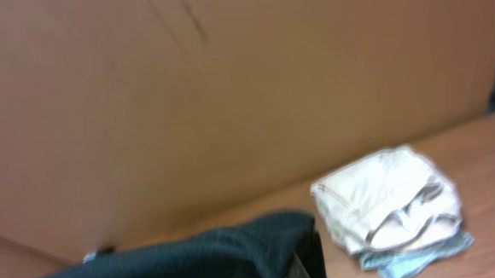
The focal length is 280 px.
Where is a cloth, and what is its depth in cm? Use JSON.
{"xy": [387, 200], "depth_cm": 60.5}
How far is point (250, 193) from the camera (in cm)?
86.8
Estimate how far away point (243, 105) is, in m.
0.638
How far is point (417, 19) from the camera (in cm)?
56.0
